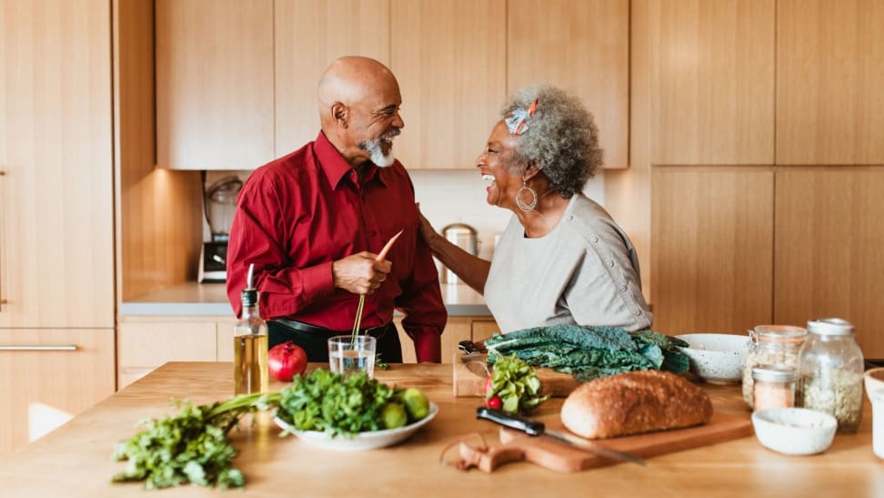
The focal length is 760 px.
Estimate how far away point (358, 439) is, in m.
1.226
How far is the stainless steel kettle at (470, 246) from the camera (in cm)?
369.1
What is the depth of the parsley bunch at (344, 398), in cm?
123.3
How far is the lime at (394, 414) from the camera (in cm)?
124.4
